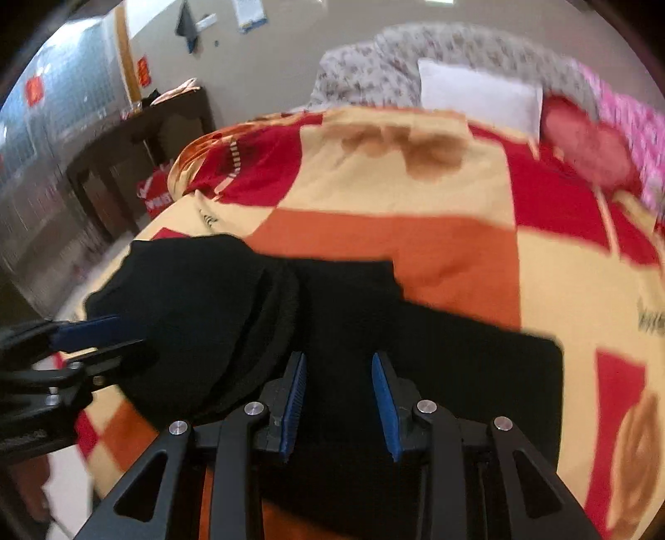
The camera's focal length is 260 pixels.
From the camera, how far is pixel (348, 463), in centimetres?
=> ~11 centimetres.
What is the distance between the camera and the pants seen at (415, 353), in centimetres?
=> ~12 centimetres.
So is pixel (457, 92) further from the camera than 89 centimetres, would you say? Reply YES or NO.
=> NO.
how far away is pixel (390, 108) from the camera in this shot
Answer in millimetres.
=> ~381 millimetres.
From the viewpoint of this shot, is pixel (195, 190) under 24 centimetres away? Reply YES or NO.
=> NO.
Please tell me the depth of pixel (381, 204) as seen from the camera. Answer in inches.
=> ~10 inches.
